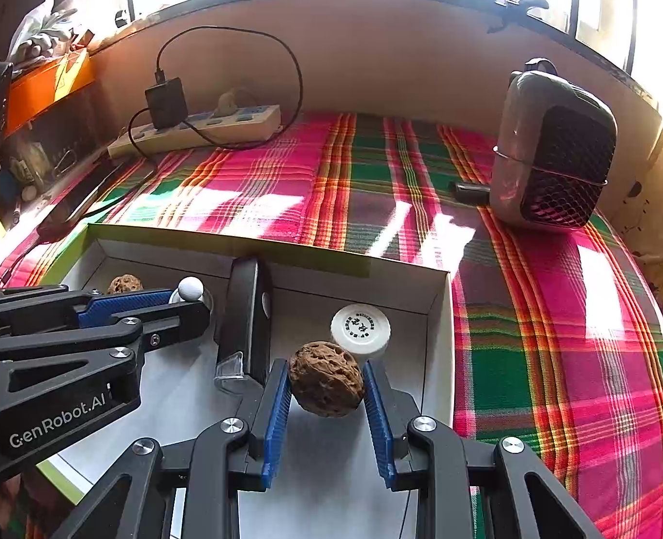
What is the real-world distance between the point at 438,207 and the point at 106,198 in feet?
1.120

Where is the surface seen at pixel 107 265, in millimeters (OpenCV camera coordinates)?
(-170, -7, 180)

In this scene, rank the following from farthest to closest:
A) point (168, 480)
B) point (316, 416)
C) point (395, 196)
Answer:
point (395, 196), point (316, 416), point (168, 480)

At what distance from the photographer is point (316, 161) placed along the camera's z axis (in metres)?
0.278

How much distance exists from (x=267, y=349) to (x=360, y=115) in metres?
0.370

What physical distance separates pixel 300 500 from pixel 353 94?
1.476 ft

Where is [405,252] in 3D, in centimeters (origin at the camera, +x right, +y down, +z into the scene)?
(4.9, -1.1, 19.1)

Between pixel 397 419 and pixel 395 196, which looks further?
pixel 395 196

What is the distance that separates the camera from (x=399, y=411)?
0.268 ft

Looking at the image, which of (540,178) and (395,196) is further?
(395,196)

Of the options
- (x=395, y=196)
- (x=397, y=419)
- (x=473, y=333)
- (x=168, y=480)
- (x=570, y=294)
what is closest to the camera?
(x=168, y=480)

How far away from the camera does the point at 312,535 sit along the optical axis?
0.268 ft

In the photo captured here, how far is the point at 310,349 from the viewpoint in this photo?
0.109 metres

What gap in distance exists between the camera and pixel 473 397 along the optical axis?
0.123m

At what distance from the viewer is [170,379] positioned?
12.7 cm

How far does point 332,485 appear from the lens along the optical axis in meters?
0.097

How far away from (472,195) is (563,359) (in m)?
0.159

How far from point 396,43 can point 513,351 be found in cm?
39.0

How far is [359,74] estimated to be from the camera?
0.353 meters

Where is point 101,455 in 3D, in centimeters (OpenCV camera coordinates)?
(-11.5, 9.0, 9.3)

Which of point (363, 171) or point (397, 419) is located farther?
point (363, 171)

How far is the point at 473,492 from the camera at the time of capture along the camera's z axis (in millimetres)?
92

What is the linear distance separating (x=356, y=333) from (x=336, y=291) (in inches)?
1.36
